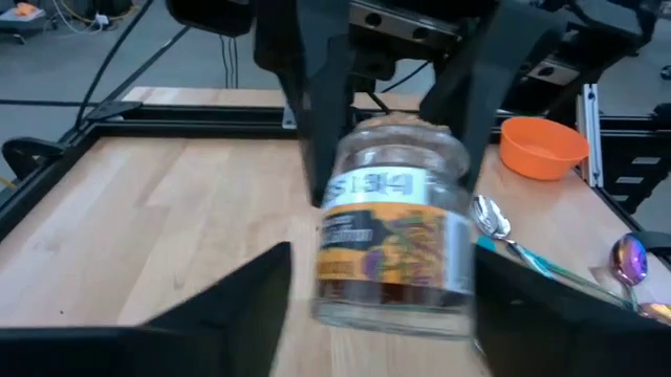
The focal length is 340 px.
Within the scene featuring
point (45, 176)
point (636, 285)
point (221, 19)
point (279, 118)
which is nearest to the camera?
point (221, 19)

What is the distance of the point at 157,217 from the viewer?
0.398 meters

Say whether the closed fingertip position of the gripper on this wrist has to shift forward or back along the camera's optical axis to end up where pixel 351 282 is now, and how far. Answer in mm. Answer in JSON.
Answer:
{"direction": "back", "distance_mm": 29}

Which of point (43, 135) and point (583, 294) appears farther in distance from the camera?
point (43, 135)

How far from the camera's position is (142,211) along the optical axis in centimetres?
40.4

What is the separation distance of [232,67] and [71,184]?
0.750 metres

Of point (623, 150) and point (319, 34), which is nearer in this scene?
point (319, 34)

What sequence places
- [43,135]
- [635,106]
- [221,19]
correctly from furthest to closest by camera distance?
1. [635,106]
2. [43,135]
3. [221,19]

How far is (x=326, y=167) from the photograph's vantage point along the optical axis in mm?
102

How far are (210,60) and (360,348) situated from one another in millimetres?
3284

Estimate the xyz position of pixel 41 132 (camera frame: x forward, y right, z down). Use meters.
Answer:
(2.102, -1.858, -0.372)

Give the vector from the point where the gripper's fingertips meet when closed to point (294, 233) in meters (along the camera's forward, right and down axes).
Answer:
(0.281, -0.061, 0.028)

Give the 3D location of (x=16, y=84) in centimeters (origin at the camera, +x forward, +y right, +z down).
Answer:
(256.9, -245.8, -82.2)

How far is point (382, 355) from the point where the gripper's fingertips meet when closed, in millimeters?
217

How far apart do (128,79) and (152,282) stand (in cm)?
300.8

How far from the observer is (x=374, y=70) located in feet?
0.515

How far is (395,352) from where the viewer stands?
0.954 ft

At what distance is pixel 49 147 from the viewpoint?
443 mm

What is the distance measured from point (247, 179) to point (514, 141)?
0.409 meters

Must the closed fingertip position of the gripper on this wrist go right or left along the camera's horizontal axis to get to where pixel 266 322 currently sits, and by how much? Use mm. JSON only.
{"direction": "left", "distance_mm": 27}

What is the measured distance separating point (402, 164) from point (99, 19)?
4812 mm

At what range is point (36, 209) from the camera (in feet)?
1.300

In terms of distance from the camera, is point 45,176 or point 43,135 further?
point 43,135

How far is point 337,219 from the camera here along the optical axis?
3.53 inches

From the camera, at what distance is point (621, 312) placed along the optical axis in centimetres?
6.1

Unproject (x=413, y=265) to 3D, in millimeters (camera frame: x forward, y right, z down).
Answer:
(77, 17, 17)

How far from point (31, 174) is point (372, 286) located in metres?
0.520
